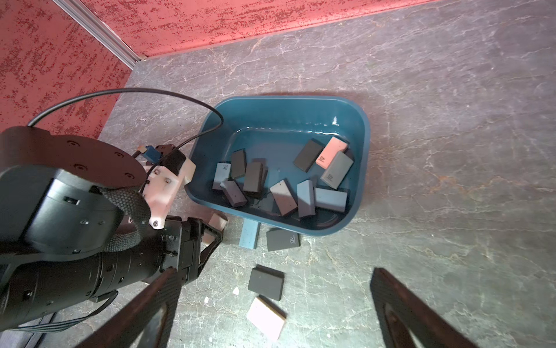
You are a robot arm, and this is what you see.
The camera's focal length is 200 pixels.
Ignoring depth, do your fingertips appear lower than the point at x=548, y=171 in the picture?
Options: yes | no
yes
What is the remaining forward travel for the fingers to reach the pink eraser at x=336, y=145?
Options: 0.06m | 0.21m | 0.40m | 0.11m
0.21m
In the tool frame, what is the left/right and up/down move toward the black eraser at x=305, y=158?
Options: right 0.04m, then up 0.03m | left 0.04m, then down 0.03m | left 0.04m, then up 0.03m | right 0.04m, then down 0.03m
right 0.04m, then down 0.03m
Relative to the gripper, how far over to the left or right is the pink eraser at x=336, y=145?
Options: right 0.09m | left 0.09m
right 0.09m
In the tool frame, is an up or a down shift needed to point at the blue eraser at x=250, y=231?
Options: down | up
down
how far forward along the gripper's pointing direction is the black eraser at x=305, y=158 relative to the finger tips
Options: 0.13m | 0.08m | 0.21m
0.21m
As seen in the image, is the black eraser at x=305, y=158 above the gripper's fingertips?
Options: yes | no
yes
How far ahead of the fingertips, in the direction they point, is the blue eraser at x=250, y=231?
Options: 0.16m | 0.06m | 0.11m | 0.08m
0.16m
